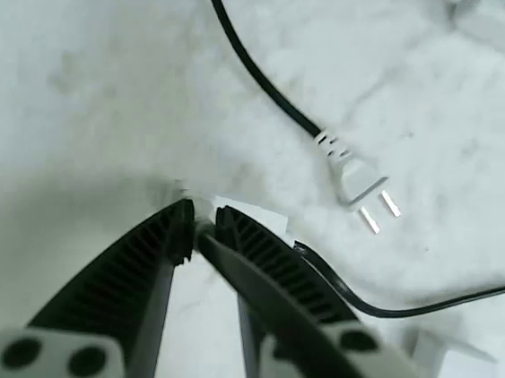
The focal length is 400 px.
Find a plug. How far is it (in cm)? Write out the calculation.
Pixel: (358, 183)
Edge pixels: (338, 200), (369, 163)
Apparent size = sqrt((369 - 338)^2 + (200 - 163)^2) = 48 px
True size: about 2.2 cm
Distance = focal length * true size / apparent size = 400 * 2.2 / 48 = 18.3 cm
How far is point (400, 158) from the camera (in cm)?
19.4
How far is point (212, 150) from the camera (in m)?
0.19
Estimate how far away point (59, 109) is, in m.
0.18
